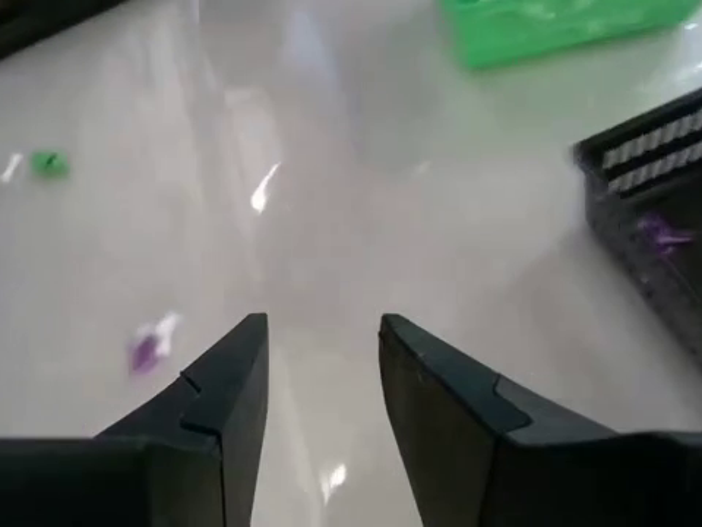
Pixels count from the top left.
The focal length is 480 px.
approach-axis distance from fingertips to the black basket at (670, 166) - 5.2 in
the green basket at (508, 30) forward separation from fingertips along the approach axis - 7.9 in
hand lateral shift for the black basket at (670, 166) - 6.8 in right
